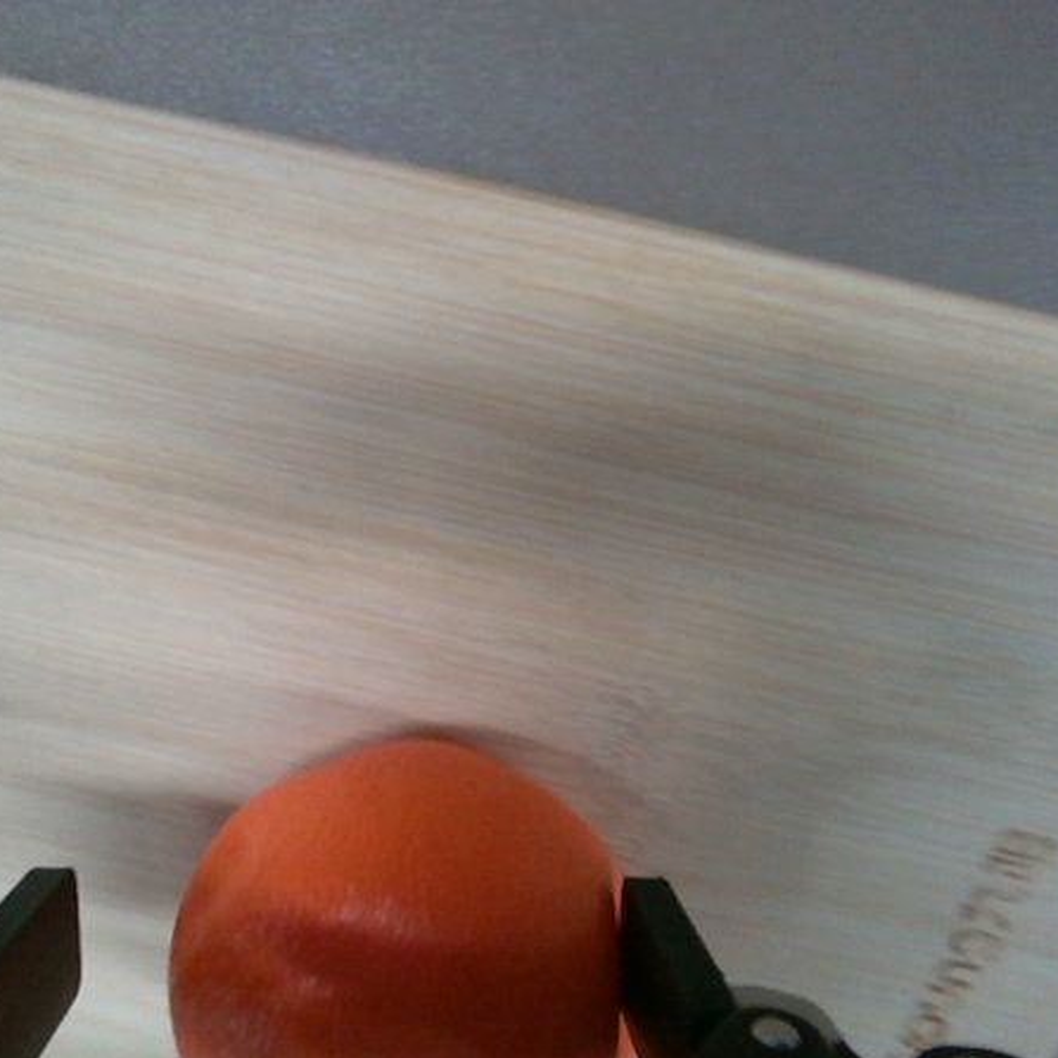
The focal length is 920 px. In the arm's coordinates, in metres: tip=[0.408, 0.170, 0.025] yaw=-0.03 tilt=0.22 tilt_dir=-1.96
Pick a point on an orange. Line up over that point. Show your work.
Orange: at (392, 954)
Where the gripper would land: (350, 927)
Offset right in the image ≈ 0.011 m
Offset up in the image ≈ 0.020 m (as if seen from straight overhead; perspective puts the point's pixel below the landing spot)
Image right, in the arm's axes = (cos(yaw), sin(yaw)) = (cos(-0.03), sin(-0.03)) = (1.000, -0.030)
Image up, in the arm's axes = (-sin(yaw), cos(yaw)) = (0.030, 1.000)
Move = offset right · image right + offset up · image up = 0.011 · (1.000, -0.030) + 0.020 · (0.030, 1.000) = (0.012, 0.020) m
Target = tip + move = (0.408, 0.170) + (0.012, 0.020) = (0.420, 0.190) m
Length of the move = √(0.012² + 0.020²) = 0.023 m
Lined up already (within 0.02 m)? 0.023 ≥ 0.02, so no
